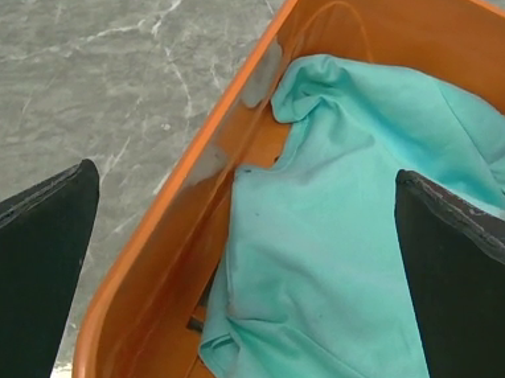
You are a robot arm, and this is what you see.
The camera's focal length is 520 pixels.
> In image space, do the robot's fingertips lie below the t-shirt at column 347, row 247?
No.
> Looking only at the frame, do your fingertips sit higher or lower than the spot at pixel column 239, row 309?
Higher.
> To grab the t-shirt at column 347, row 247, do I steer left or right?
right
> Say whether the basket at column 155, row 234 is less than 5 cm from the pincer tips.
No.
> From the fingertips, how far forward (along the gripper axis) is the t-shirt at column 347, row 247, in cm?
7.7
